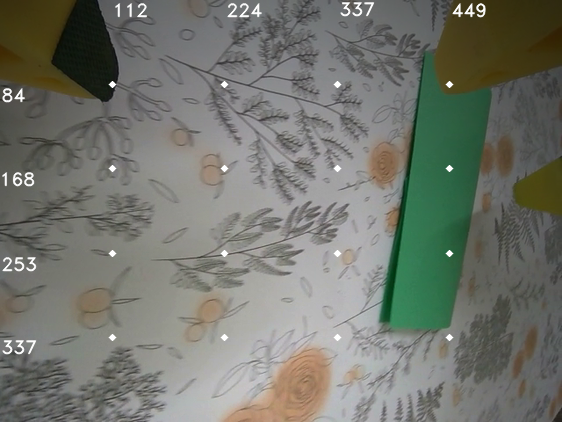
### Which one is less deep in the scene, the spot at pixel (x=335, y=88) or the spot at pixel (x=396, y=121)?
The spot at pixel (x=335, y=88) is the nearer one.

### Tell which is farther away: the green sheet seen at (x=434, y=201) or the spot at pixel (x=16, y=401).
Looks like the green sheet seen at (x=434, y=201).

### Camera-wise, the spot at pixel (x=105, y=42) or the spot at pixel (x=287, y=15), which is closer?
The spot at pixel (x=105, y=42) is closer.

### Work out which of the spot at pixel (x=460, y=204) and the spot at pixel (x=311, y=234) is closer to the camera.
The spot at pixel (x=311, y=234) sits closer.

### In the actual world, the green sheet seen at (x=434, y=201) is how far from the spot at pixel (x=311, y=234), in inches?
Roughly 4.4 in.

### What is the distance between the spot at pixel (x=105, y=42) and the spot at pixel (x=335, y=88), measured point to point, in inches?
About 5.0 in, straight-line.

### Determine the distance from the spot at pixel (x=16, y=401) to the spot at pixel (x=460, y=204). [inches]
~11.0 in

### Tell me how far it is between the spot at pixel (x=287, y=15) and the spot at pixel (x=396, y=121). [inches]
Around 3.9 in, point to point.

